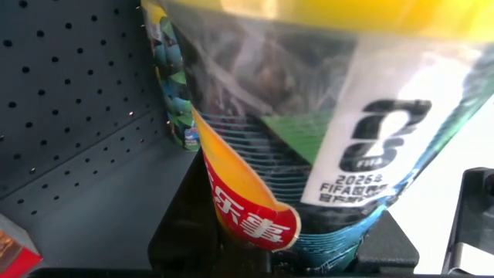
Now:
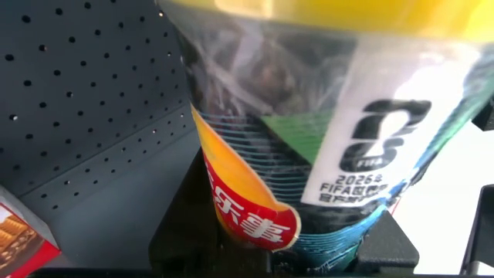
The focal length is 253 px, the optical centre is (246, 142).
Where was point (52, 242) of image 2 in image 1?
[31, 248]
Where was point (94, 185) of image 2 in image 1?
[75, 188]
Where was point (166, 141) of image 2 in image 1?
[150, 140]
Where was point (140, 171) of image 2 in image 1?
[123, 171]
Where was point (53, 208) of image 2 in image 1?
[32, 214]
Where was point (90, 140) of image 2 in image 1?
[68, 140]
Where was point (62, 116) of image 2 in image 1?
[34, 116]
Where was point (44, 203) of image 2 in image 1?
[21, 209]
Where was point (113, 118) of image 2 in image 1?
[91, 116]
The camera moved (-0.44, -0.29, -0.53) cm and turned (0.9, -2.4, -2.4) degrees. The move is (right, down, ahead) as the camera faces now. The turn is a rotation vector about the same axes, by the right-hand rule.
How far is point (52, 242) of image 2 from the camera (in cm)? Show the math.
In image 1: (31, 248)
Lens distortion: small
Corrected for the turn = (31, 248) rotated by (-0.9, 2.4, 2.4) degrees = (43, 240)
Disparity in x = 43 - 52 = -9 px, too small to triangulate
Estimated depth: about 26.9 cm
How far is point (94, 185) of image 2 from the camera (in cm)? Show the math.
In image 1: (75, 188)
Lens distortion: small
Corrected for the turn = (75, 188) rotated by (-0.9, 2.4, 2.4) degrees = (88, 184)
Disparity in x = 88 - 94 = -6 px, too small to triangulate
Estimated depth: about 32.1 cm
